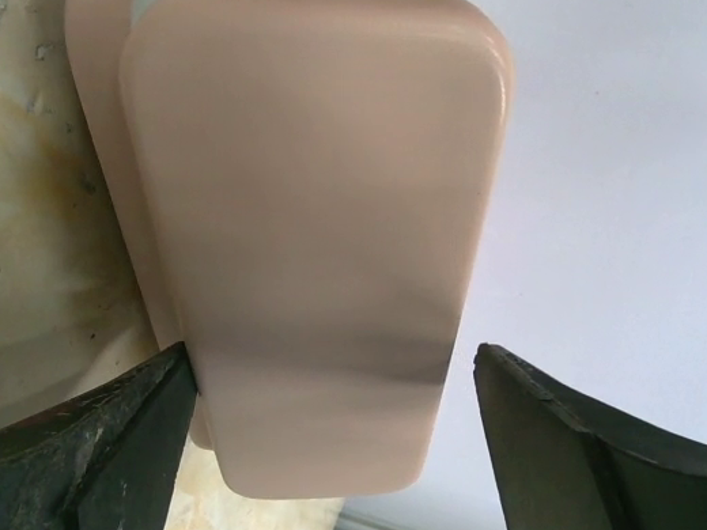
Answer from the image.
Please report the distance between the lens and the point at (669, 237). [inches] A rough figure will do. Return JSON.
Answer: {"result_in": 23}
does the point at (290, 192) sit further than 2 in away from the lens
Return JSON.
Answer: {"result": true}
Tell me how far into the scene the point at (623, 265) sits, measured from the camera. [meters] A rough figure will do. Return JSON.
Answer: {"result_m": 0.60}
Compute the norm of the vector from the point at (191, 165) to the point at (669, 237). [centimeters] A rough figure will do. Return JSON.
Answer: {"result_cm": 62}
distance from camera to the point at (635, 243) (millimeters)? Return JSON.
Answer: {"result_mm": 593}
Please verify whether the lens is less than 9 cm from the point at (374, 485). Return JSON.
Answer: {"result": false}
